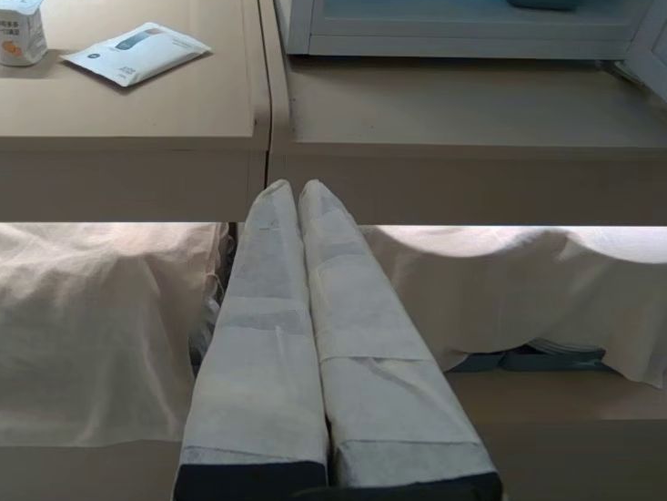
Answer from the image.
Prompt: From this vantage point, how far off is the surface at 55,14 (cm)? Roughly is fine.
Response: 63

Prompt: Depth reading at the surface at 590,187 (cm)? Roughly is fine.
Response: 59

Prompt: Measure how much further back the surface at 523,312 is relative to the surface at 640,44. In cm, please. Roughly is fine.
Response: 26

